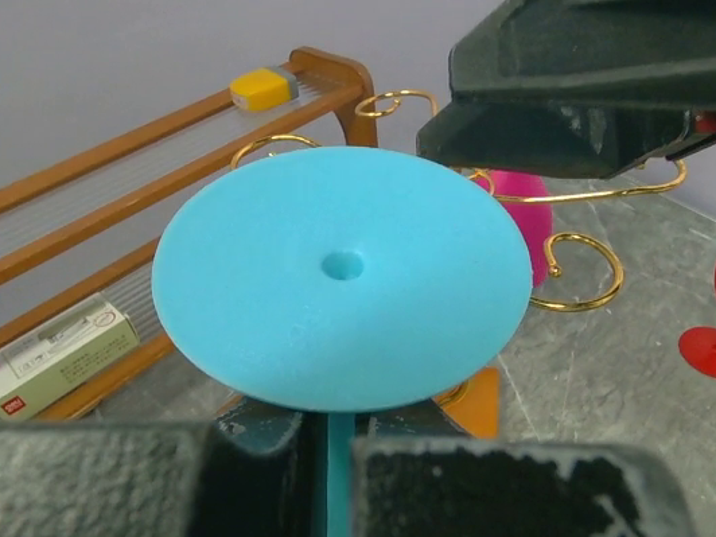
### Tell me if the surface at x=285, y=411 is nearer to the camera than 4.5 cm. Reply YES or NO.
NO

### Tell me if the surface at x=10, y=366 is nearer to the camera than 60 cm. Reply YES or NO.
YES

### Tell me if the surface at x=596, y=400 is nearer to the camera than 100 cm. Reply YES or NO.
YES

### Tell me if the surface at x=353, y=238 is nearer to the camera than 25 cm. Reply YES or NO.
YES

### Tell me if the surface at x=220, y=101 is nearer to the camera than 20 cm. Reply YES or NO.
NO

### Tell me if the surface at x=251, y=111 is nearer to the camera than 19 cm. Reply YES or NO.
NO

